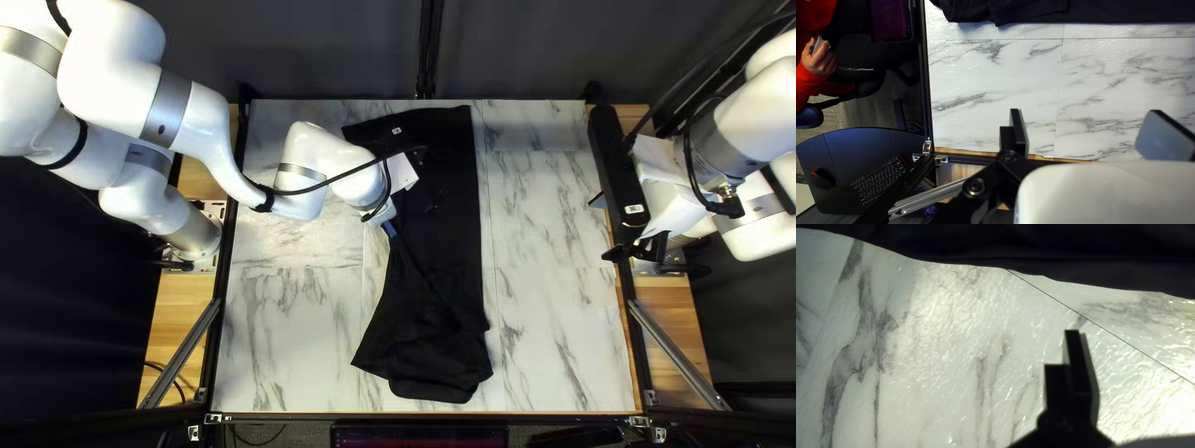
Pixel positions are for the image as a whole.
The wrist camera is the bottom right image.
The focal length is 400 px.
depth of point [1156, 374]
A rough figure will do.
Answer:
28 centimeters.
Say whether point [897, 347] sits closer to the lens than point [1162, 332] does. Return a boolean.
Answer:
False
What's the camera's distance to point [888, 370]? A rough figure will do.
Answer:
34 centimeters.
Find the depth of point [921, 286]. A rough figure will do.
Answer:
31 centimeters.
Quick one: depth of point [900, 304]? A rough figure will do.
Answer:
32 centimeters.
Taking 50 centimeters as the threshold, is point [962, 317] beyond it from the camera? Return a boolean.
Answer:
False
